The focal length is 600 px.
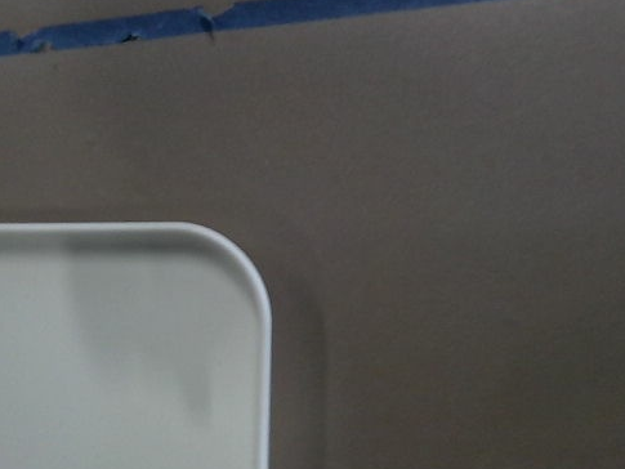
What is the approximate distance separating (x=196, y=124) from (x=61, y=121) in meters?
0.06

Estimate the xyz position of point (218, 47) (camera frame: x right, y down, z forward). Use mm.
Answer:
(-35, -69, 220)

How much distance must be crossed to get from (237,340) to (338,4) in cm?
12.4

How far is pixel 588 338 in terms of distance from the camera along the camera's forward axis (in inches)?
7.56

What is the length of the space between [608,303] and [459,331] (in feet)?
0.16

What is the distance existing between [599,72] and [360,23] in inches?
3.18

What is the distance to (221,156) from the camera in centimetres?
21.8

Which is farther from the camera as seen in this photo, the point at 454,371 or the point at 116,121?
the point at 116,121

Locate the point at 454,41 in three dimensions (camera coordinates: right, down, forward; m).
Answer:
(0.048, -0.065, 0.203)

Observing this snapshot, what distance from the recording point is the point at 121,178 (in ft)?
0.74

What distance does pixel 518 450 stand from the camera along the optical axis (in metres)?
0.20

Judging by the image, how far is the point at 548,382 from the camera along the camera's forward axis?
0.637ft

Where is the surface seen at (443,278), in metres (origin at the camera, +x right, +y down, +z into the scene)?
(0.044, 0.015, 0.201)

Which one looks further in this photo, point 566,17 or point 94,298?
point 94,298

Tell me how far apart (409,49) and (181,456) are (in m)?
0.16

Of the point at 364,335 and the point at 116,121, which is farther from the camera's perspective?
the point at 116,121

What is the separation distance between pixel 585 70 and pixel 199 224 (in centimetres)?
14.2

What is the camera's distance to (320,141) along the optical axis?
211 millimetres

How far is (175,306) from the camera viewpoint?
215mm

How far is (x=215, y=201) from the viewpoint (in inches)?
8.57

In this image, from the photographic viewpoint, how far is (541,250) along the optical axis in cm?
19.6
